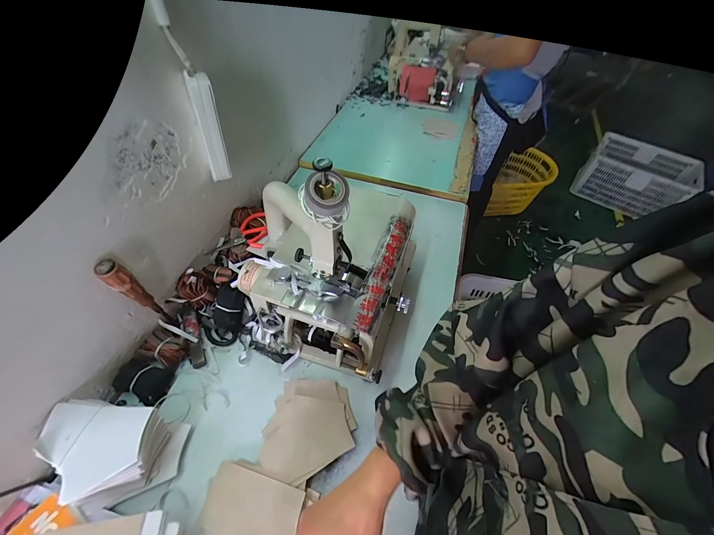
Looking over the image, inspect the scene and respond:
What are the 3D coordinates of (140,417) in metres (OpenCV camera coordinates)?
(-0.306, 0.212, 0.432)

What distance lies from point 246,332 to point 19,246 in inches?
13.78

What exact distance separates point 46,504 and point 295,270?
47.3 cm

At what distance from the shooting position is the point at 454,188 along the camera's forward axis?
935mm

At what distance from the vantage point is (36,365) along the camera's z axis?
43.3 centimetres

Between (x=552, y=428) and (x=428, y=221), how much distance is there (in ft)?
2.73

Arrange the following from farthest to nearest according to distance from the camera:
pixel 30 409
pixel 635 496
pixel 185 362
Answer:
pixel 185 362, pixel 30 409, pixel 635 496

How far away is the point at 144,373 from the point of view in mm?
528

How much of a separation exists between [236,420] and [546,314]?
49.3cm

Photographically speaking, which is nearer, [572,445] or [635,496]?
[635,496]

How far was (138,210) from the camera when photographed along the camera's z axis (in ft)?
1.61

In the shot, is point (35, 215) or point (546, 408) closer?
point (546, 408)

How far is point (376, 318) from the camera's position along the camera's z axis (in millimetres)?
500

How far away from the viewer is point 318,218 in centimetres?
38.2

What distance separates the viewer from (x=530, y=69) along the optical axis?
3.157 feet

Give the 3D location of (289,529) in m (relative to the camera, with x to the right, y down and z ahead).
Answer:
(-0.093, 0.363, 0.422)

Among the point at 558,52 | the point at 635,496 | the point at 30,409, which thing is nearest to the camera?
the point at 635,496

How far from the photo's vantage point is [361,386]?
558mm

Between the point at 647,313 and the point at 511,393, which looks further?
the point at 511,393

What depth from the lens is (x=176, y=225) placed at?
1.872 feet

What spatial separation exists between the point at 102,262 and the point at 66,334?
0.13 metres

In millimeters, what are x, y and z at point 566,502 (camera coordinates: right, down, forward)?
(139, 156, 202)

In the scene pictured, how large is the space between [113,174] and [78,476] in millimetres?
405
